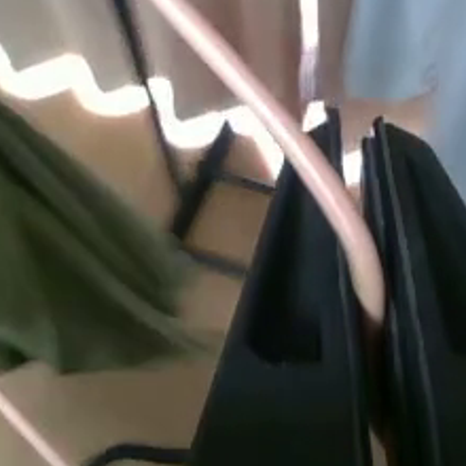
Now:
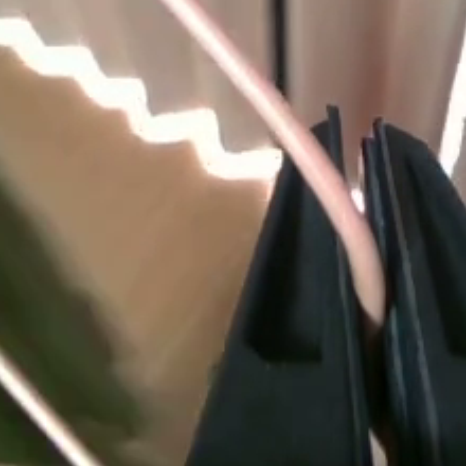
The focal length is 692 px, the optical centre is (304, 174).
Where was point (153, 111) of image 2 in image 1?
[18, 67]
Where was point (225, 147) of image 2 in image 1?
[102, 88]
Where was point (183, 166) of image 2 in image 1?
[67, 114]
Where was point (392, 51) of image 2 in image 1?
out of view
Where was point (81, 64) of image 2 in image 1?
out of view
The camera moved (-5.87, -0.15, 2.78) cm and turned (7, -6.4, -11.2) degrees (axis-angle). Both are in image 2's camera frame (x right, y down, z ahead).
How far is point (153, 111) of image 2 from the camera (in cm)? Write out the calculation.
Match in image 1: (18, 67)
Lens distortion: small
Corrected for the turn = (18, 67) rotated by (-7, 6.4, 11.2) degrees = (125, 111)
Shift in x = 125 - 153 = -28 px
Pixels from centre = 125 - 304 = -179 px
Depth = (focal length · move right - pixels from centre · move ahead) / shift = (692 · (-5.87) - (-179) · 2.78) / (-28) = (-4062.04 - (-497.62)) / (-28) = -3564.42 / (-28) = 127.3 cm
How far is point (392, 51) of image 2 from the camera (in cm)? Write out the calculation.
Match in image 1: out of view, so can't triangulate
Estimated depth ≈ 89.1 cm
